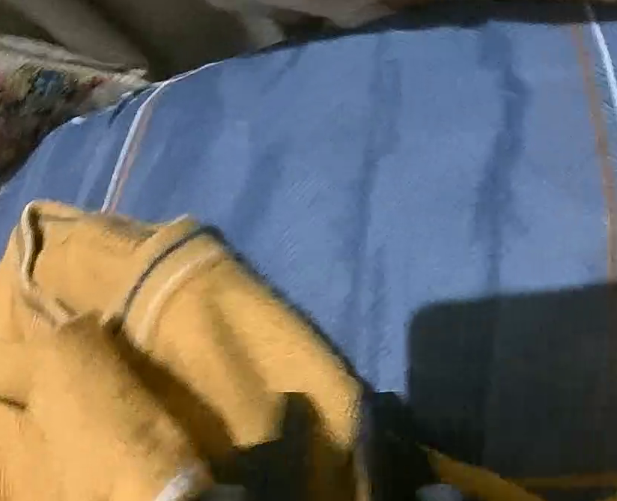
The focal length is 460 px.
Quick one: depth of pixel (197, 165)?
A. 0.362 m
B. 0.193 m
B
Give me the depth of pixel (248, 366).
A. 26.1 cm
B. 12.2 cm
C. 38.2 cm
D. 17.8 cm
B
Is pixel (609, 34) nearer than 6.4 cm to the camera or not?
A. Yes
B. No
B
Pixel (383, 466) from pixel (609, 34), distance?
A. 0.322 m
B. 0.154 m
B
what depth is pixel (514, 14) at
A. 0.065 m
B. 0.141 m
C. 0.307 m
B
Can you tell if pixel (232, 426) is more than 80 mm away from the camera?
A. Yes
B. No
A
